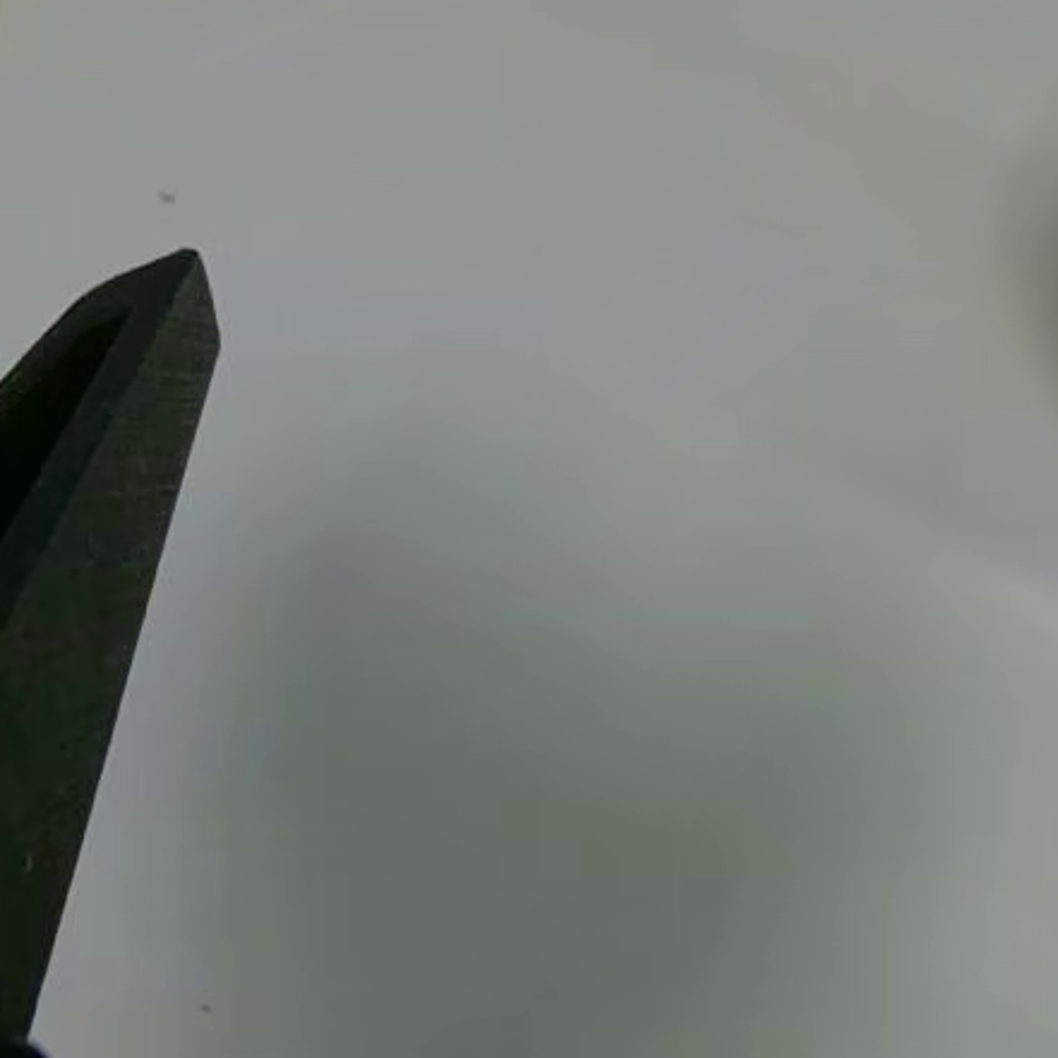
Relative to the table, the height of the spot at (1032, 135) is 0.000 meters.
